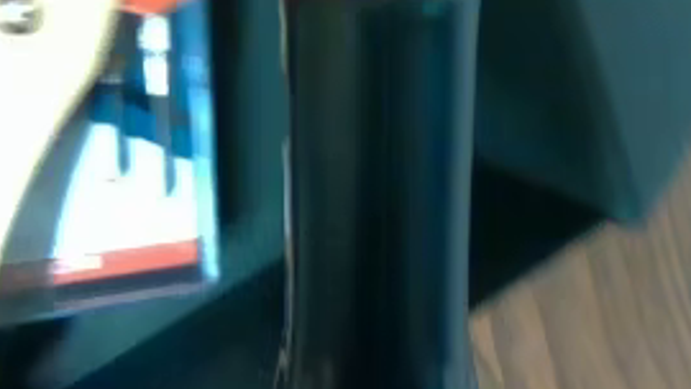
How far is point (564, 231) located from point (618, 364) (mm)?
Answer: 149 millimeters
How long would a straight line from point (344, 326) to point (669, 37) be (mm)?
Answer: 160 millimeters
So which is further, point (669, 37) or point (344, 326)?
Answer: point (669, 37)
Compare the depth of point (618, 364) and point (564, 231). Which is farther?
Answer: point (618, 364)
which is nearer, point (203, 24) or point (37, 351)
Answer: point (203, 24)
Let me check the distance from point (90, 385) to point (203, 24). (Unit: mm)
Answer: 103 millimeters
